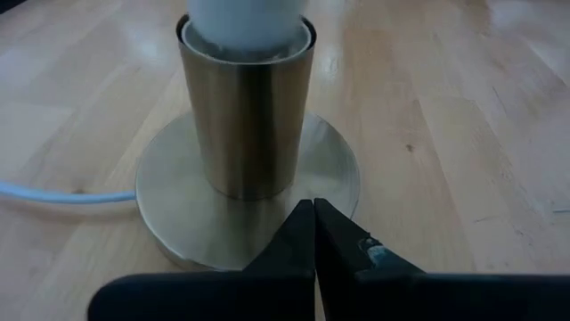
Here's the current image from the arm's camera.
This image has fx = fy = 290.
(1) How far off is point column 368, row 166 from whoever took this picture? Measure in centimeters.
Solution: 15.8 cm
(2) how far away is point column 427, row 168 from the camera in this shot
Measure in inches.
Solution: 6.3 in
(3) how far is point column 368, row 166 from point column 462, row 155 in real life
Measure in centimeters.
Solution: 6.1 cm
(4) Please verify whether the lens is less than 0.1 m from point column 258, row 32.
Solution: yes
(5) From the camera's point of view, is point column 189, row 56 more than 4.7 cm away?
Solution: yes
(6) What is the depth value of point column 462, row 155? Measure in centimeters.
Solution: 17.0 cm
